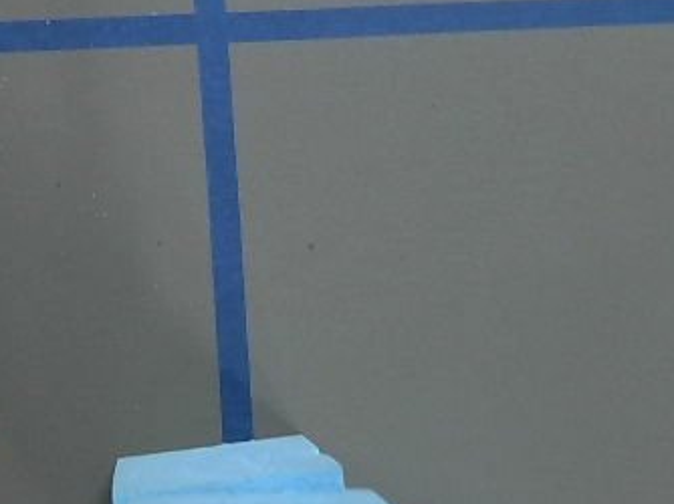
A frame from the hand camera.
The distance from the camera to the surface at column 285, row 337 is 30 cm.
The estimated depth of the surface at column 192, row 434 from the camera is 29 cm.
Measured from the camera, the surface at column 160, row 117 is 29 cm away.
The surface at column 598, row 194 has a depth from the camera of 32 cm.
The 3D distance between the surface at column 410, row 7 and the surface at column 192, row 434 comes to 16 cm.
